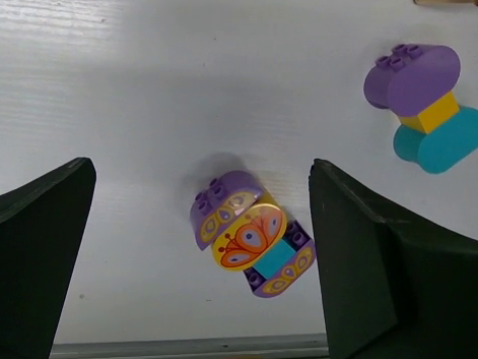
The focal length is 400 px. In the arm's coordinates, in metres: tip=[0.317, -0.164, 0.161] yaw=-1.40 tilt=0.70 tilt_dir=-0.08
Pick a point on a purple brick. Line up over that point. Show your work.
Purple brick: at (409, 79)
Going straight down, the gripper lands at: (159, 106)
Gap right in the picture ≈ 0.179 m
Gap up in the picture ≈ 0.020 m
Picture right, in the arm's axes = (cos(yaw), sin(yaw)) = (cos(-1.40), sin(-1.40)) = (0.170, -0.985)
Picture up, in the arm's axes = (-sin(yaw), cos(yaw)) = (0.985, 0.170)
Move = gap right × picture right + gap up × picture up = 0.179 × (0.170, -0.985) + 0.020 × (0.985, 0.170) = (0.050, -0.173) m
New position = tip + move = (0.317, -0.164) + (0.050, -0.173) = (0.367, -0.337) m
Distance to move = √(0.050² + (-0.173)²) = 0.180 m
Lined up to begin with (within 0.02 m)? 0.180 ≥ 0.02, so no
